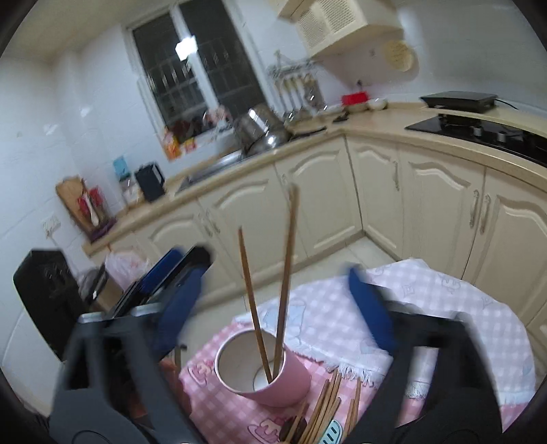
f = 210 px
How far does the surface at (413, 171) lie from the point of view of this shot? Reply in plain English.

The surface at (413, 171) appears at a camera distance of 70.0 cm.

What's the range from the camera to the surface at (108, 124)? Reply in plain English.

The distance between the lens and the surface at (108, 124) is 112.4 cm.

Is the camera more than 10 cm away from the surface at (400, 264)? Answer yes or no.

Yes.

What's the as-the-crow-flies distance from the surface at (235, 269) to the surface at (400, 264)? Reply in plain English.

The distance of the surface at (235, 269) from the surface at (400, 264) is about 105.7 cm.

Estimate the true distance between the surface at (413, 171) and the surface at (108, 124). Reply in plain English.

The 3D distance between the surface at (413, 171) and the surface at (108, 124) comes to 192.7 cm.

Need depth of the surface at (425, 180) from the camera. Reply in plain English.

From the viewpoint of this photo, the surface at (425, 180) is 65.2 cm away.

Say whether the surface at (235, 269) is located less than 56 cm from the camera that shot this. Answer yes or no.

No.

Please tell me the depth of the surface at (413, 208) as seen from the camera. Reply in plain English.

The depth of the surface at (413, 208) is 78.8 cm.

